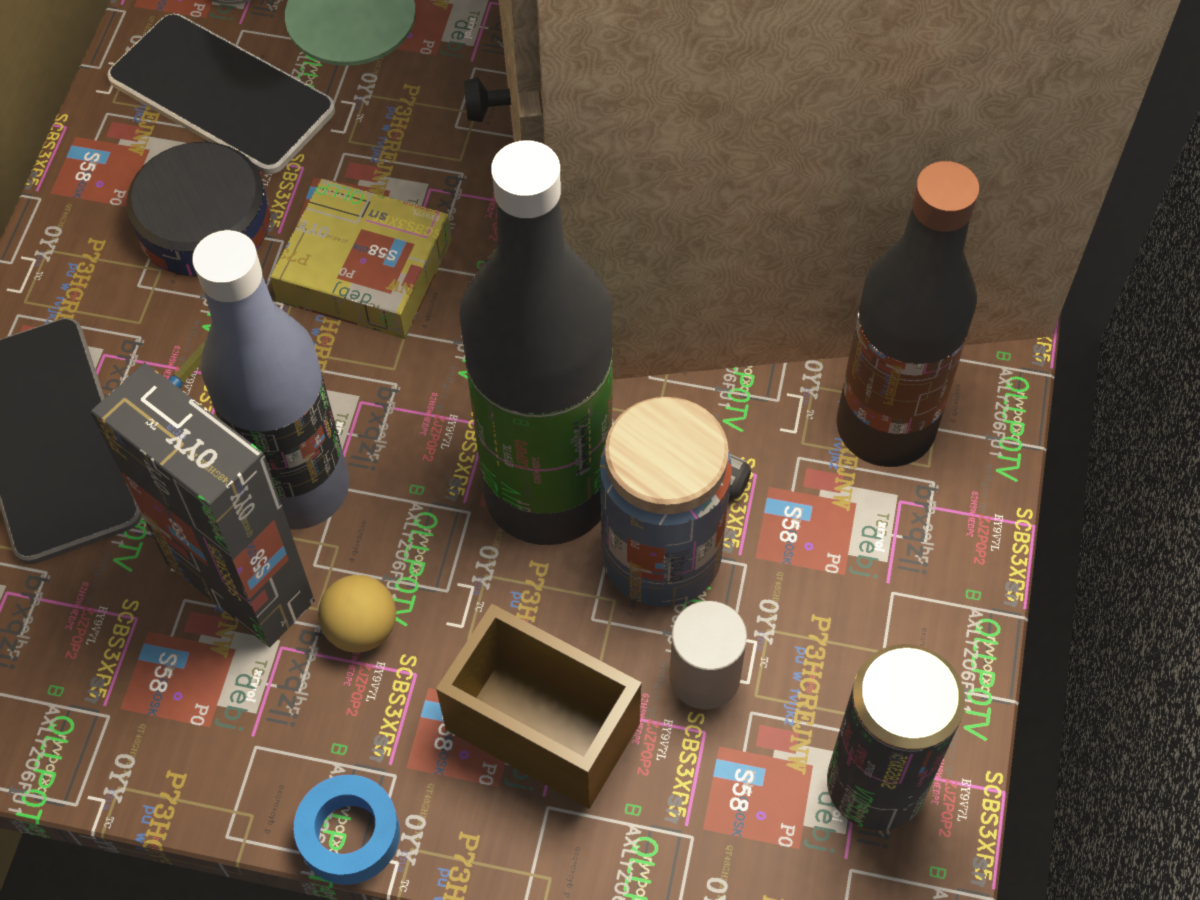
please estimate depth for the bottle at pixel (538,360)
Answer in a sentence.
From where the picture was taken, the bottle at pixel (538,360) is about 0.883 m away.
Distance of the cylinder at pixel (707,654) relative to the bottle at pixel (538,360)? Answer in a sentence.
Measured in 3D, the distance from the bottle at pixel (538,360) to the cylinder at pixel (707,654) is 0.188 m.
Who is nearer to the camera, the jar at pixel (664,501) or the phone at pixel (221,92)? Answer in a sentence.
The jar at pixel (664,501) and the phone at pixel (221,92) differ in depth, and the closer of them is the jar.
